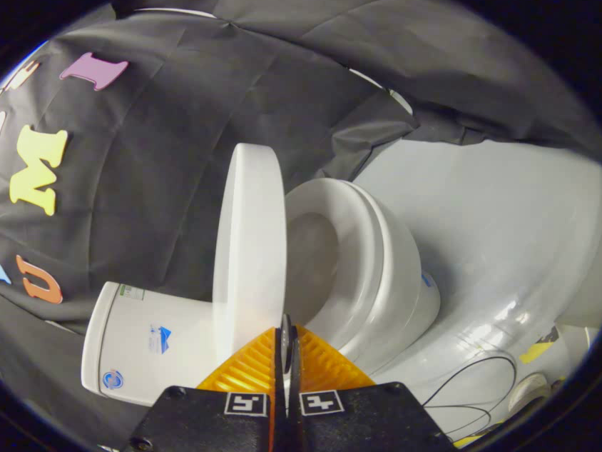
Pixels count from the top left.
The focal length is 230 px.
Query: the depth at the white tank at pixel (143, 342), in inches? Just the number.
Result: 13.4
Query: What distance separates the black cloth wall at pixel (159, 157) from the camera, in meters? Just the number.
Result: 0.730
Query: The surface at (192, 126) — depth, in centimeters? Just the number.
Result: 73.6
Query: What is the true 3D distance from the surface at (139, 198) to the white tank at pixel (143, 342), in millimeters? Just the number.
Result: 670
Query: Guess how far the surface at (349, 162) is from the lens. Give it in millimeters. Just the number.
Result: 986
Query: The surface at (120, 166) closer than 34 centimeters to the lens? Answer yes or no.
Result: No.
